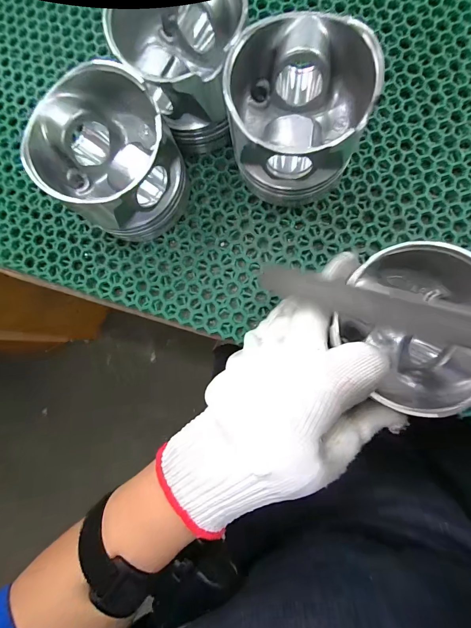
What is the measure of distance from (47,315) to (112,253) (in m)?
0.75

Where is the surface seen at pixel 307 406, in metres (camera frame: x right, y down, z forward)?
(0.036, 0.046, 0.151)

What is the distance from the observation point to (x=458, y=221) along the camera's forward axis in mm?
225

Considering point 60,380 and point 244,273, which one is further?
point 60,380

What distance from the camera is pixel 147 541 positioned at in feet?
0.61

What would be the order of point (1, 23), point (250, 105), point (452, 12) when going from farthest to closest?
1. point (1, 23)
2. point (452, 12)
3. point (250, 105)

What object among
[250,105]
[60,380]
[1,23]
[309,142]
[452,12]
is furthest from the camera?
[60,380]

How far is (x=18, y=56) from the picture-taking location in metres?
0.28

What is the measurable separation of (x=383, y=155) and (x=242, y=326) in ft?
0.57

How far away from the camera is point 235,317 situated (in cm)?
23.7

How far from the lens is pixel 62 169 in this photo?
21.0cm

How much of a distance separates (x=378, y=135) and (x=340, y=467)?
241mm

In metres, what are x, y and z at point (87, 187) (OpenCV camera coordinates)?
(-0.109, -0.092, 0.220)

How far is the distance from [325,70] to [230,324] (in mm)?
176

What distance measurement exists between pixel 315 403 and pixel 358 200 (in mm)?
167

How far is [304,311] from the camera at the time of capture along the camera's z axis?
0.586 feet

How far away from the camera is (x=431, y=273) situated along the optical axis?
18.3cm

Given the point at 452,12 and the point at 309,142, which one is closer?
the point at 309,142

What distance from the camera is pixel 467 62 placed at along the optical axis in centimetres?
23.5

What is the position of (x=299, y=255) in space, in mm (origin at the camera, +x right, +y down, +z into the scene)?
(50, -46, 236)

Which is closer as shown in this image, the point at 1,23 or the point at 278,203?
the point at 278,203

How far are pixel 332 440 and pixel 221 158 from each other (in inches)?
8.75

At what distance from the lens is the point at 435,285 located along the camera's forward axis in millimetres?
184
